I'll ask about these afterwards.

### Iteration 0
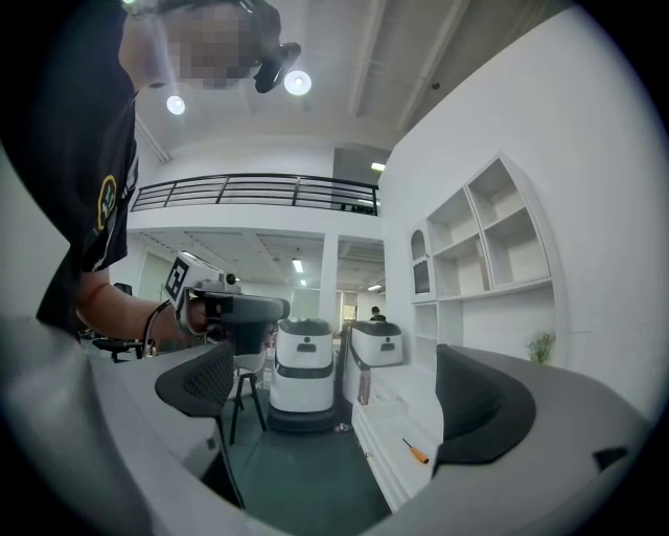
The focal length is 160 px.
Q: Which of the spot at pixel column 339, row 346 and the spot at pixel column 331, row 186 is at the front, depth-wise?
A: spot at pixel column 339, row 346

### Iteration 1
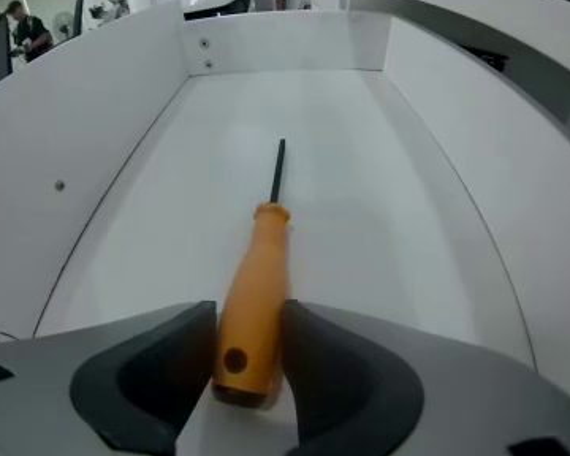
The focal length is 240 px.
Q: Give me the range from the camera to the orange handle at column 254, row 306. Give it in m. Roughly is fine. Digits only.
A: 0.1
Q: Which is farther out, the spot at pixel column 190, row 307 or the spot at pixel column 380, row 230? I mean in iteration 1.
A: spot at pixel column 380, row 230
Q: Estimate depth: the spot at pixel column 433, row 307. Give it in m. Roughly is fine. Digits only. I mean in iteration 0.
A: 1.2
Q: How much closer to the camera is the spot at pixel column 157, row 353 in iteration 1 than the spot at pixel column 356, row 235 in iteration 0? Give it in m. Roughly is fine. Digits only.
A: 2.4
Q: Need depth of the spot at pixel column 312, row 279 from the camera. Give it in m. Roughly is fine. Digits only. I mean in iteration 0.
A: 5.8
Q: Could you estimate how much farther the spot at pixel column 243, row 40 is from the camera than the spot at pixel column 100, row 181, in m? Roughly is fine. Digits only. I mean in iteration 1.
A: 0.1
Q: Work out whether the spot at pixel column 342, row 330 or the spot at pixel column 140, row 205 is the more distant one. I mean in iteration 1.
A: spot at pixel column 140, row 205
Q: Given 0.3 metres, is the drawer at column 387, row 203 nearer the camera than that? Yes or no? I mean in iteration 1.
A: yes
